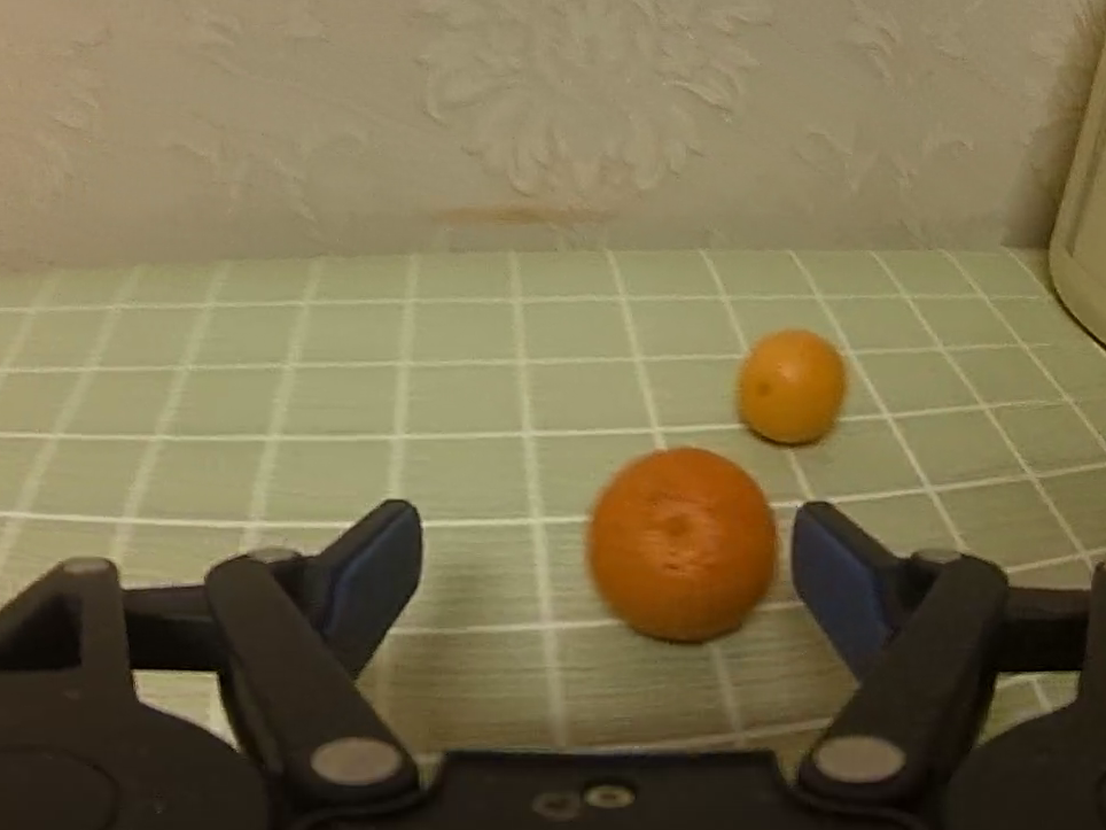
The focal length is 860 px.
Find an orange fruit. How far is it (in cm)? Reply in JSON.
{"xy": [679, 536], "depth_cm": 17.4}
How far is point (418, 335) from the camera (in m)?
0.280
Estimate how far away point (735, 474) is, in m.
0.186
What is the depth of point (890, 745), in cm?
6.2
